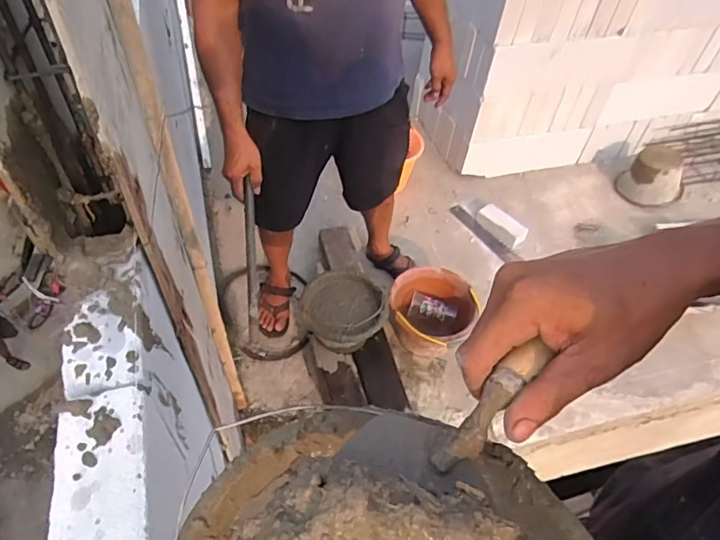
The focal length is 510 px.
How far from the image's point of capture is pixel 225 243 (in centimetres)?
203.9

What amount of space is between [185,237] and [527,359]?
76.8 cm

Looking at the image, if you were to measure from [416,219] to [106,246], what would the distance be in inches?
68.60

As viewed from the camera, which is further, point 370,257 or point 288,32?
point 370,257

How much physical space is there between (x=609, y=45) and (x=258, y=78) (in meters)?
1.607

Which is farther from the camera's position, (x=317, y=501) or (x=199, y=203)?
(x=199, y=203)

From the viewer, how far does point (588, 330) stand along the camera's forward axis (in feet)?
0.928

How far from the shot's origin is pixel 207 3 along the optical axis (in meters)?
1.046

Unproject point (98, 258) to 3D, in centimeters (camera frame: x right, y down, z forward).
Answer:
(-28.8, -1.3, 55.0)

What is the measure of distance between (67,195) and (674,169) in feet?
8.028

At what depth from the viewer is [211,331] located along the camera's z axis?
116.7 centimetres

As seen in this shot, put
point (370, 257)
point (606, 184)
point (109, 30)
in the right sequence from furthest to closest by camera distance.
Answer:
point (606, 184)
point (370, 257)
point (109, 30)

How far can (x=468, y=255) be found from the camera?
213.1 centimetres

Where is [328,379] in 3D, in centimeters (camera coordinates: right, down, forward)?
(-9.8, 33.9, 157.6)

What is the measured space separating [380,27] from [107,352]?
3.072 feet

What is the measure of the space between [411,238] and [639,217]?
110.7 centimetres

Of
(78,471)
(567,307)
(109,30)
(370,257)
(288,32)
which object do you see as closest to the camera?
(567,307)

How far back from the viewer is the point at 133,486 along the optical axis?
403 millimetres

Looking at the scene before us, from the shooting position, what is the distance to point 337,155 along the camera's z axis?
4.638 feet

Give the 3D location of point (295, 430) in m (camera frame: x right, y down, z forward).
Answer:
(-0.044, 0.110, 0.346)

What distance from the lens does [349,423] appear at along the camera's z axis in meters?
0.352

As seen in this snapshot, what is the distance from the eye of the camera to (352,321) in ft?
4.965

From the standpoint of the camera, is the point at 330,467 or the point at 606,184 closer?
the point at 330,467
